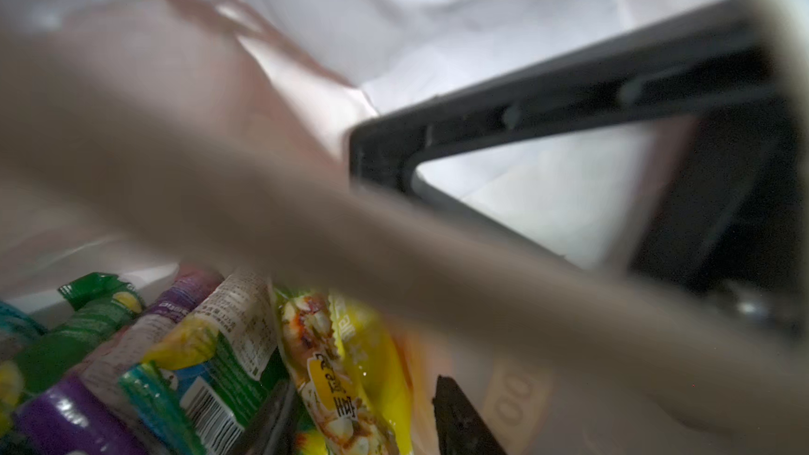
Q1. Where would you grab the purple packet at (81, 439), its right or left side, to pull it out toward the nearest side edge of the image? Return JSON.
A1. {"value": "left"}

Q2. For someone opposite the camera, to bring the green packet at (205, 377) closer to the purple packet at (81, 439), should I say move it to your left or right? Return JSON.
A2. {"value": "right"}

